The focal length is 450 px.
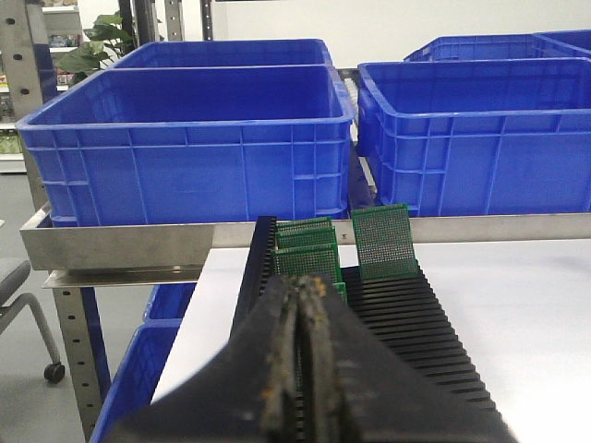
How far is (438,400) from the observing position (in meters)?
0.064

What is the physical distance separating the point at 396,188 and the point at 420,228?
66mm

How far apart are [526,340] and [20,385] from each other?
1629 millimetres

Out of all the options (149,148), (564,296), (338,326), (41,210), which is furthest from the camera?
(41,210)

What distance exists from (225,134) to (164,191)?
0.395 feet

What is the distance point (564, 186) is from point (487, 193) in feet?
0.339

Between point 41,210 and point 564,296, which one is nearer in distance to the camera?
point 564,296

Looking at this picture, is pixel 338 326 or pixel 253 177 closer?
pixel 338 326

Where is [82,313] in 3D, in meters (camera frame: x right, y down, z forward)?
(-0.382, 0.201, 0.816)

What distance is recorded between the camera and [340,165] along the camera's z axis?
603 mm

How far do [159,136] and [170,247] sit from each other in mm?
164

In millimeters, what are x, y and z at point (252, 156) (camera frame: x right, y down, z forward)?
(-57, -58, 589)

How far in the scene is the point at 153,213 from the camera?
0.629 metres

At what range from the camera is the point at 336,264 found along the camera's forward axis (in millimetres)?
413

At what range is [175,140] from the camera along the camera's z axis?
0.575 meters

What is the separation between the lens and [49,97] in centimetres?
73.3

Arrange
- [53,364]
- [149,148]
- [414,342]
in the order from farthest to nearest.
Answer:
1. [53,364]
2. [149,148]
3. [414,342]

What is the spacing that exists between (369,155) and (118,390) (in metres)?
0.657

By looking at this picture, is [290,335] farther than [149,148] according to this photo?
No

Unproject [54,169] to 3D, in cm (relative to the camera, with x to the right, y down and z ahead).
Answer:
(-31.4, -4.1, 59.2)

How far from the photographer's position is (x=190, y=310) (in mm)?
491

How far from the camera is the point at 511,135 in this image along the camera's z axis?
0.579 meters

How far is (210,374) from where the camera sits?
0.237 feet
